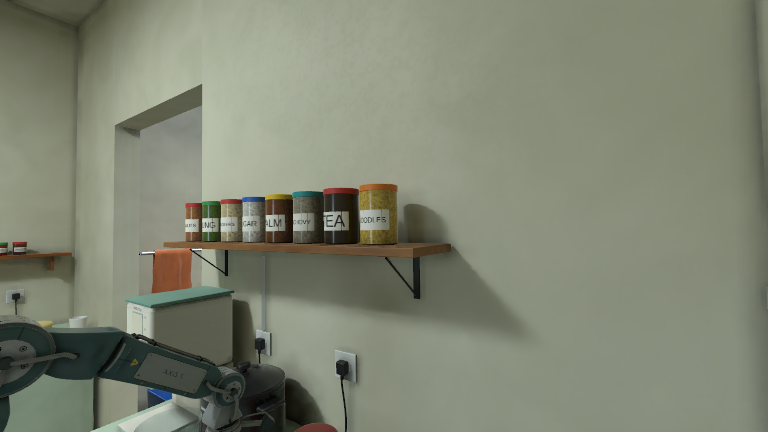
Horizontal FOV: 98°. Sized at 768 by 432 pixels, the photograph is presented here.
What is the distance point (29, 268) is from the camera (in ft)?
7.57

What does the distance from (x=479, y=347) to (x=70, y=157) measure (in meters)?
3.18

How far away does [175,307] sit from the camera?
1110 mm

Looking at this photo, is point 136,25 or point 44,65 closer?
point 136,25

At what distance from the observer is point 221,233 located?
1.17 meters

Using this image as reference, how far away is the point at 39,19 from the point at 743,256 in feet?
12.69

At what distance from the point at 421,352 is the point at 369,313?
0.19m

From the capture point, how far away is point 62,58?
248.5cm

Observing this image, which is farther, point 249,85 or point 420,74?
point 249,85

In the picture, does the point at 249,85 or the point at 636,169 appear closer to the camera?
the point at 636,169

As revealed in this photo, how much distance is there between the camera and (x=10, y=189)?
7.370 feet

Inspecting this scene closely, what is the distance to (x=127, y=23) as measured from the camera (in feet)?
6.69

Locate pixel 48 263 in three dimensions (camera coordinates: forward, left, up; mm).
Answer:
(2358, 2372, -336)

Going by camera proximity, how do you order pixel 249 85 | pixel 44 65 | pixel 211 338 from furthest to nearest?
1. pixel 44 65
2. pixel 249 85
3. pixel 211 338

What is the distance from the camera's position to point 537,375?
2.403 ft

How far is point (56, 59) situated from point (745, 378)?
12.592 feet

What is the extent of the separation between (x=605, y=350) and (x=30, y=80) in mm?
3583

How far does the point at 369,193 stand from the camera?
32.01 inches

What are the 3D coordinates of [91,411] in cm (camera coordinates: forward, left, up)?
(214.1, 187.7, -125.5)

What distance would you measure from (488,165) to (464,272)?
0.879 feet

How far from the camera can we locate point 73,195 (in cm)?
251.1

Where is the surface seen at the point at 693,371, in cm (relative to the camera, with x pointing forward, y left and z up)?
(59.2, -55.0, -27.6)

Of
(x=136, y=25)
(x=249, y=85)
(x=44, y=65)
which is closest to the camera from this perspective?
(x=249, y=85)
